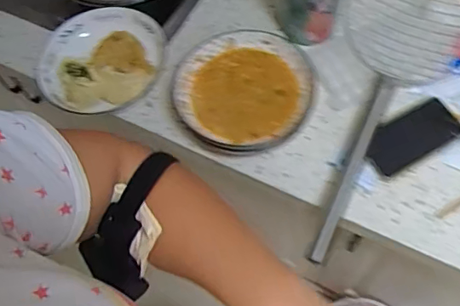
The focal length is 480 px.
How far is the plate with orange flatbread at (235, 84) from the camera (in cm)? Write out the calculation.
Edge pixels: (171, 91), (316, 91)
Actual size ≈ 21.7 cm
Size in the image = 316 − 171 = 145 px
Distance from the camera = focal length × actual size / size in the image = 480 × 21.7 / 145 = 71.8 cm
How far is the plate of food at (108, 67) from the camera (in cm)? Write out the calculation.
Edge pixels: (38, 60), (163, 60)
Actual size ≈ 19.9 cm
Size in the image = 163 − 38 = 125 px
Distance from the camera = focal length × actual size / size in the image = 480 × 19.9 / 125 = 76.4 cm
